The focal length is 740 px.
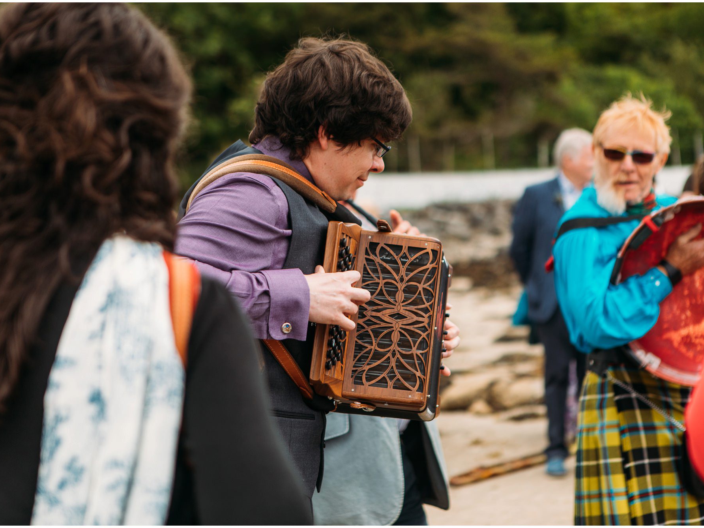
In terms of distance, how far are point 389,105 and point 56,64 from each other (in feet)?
4.21

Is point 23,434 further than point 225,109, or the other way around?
point 225,109

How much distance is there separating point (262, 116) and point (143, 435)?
4.92 feet

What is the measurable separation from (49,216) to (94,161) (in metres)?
0.12

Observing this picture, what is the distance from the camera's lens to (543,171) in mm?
27370

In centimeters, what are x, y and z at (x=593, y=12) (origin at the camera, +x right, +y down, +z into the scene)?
(1519, -1584, 4662)

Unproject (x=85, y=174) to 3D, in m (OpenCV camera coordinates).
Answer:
(-0.40, -0.13, 1.11)

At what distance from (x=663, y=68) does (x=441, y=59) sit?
43.9 ft

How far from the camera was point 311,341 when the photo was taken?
2243 millimetres

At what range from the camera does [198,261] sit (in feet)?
6.57

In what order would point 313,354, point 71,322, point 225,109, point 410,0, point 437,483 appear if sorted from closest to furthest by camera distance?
point 71,322, point 313,354, point 437,483, point 410,0, point 225,109

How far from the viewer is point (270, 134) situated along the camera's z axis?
2399 mm

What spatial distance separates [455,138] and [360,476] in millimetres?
35995

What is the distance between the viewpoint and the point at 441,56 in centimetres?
3775

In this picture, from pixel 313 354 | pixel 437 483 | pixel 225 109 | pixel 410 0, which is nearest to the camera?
pixel 313 354

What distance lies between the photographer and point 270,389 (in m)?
2.17

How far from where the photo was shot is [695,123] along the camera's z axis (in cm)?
3422

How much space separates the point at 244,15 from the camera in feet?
96.8

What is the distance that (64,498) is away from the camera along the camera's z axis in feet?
3.57

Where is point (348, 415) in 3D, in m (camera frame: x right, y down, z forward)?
(-0.01, 0.54, 2.63)

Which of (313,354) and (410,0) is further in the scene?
(410,0)

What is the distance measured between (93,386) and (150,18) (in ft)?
2.27

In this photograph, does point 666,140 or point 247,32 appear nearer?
point 666,140
